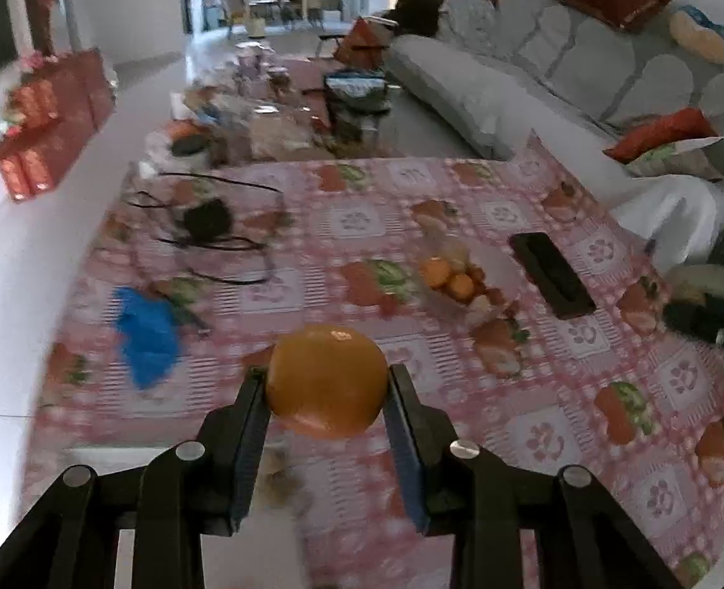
The distance from the camera to the fruit bowl seen at (461, 285) is 43.0 centimetres.
Comparing how far the point at (325, 401) and the point at (431, 60) are from the camera, the farther is the point at (431, 60).
The orange seen at (327, 380) sits 10.1 centimetres from the camera.
Comparing the point at (31, 130) with the point at (497, 360), the object at greater depth is the point at (31, 130).
Straight-line distance, the point at (431, 60) to the orange seen at (327, 380): 222.5 centimetres.
The distance between the lens and the point at (578, 187) is 57.8 centimetres.
